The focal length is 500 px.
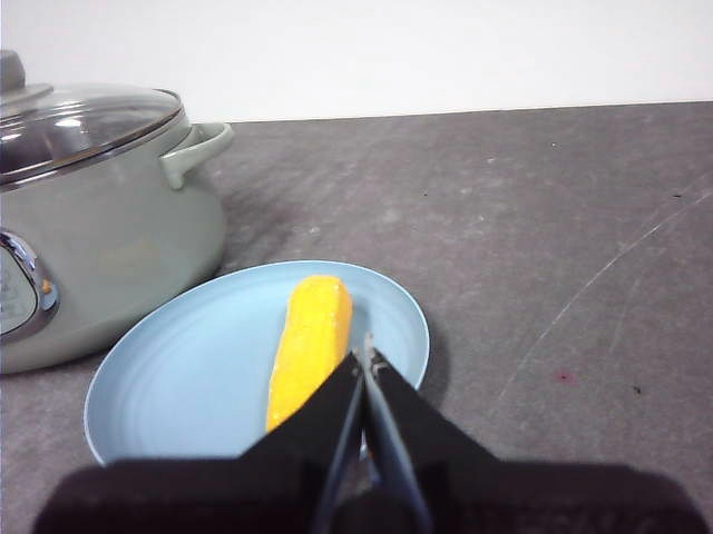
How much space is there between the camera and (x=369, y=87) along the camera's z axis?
776mm

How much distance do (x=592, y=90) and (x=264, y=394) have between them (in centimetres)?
61.9

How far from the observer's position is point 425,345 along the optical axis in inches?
11.33

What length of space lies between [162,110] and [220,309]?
14.8 cm

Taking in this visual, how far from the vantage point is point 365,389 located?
11.2cm

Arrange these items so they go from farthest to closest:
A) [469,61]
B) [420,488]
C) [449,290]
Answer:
[469,61] > [449,290] > [420,488]

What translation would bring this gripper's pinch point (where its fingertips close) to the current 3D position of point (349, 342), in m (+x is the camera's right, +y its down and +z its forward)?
(-0.011, 0.024, 0.193)

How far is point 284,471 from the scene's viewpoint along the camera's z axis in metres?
0.056

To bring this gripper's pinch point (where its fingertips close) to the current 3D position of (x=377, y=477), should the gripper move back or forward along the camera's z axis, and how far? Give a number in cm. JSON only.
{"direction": "back", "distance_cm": 2.2}

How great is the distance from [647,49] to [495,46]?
19.0 cm

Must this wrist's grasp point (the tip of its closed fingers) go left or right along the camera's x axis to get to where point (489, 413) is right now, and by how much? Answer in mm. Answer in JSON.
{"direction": "right", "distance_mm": 67}

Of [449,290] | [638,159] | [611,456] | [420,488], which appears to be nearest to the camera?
[420,488]

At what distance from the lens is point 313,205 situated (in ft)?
1.750

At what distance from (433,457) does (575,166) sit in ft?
1.680

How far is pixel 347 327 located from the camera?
1.021ft

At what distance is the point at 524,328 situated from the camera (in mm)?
323

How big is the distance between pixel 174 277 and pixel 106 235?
0.189 feet

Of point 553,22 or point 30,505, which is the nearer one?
point 30,505

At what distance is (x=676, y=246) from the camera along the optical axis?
37.8cm

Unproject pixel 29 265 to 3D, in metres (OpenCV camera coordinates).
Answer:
(-0.192, 0.000, 0.289)

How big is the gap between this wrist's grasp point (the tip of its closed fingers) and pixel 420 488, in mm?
64

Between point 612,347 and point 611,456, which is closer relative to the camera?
point 611,456

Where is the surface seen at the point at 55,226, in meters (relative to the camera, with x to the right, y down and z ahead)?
(-0.180, -0.023, 0.293)

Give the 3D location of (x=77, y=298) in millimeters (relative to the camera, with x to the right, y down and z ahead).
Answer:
(-178, 21, 312)

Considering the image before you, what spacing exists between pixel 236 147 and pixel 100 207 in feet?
1.495

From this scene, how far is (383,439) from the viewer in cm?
9.7
